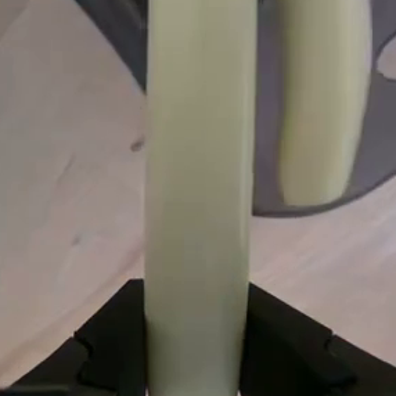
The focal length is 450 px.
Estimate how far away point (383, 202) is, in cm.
19.6
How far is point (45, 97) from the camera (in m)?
0.147
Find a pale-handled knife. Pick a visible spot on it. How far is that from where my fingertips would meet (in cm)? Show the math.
Where the fingertips would meet: at (185, 295), depth ≈ 11.0 cm
Pale-handled knife: at (198, 198), depth ≈ 7.8 cm
Forward = object depth − fingertip depth = 7.8 − 11.0 = -3.2 cm
Right of the fingertips ≈ -0.1 cm
Down from the fingertips ≈ -2.2 cm
Straight-line distance = √(forward² + right² + down²) = √((-3.2)² + (-0.1)² + (-2.2)²) = 3.9 cm
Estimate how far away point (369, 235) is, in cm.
20.8
